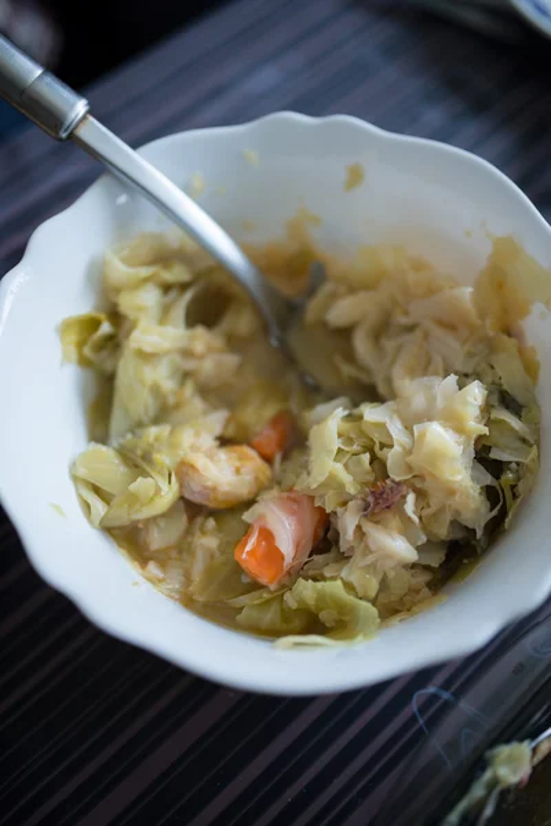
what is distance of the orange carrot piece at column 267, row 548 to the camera 31.2 centimeters
